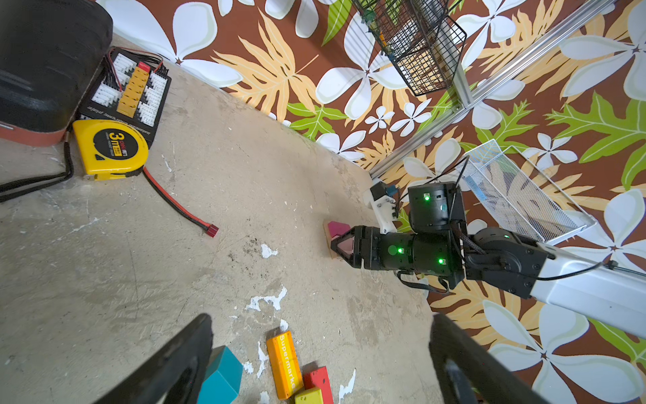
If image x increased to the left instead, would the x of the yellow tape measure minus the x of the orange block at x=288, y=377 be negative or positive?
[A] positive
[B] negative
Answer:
[A] positive
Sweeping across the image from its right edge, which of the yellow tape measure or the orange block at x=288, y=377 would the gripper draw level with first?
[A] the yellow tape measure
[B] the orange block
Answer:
[B] the orange block
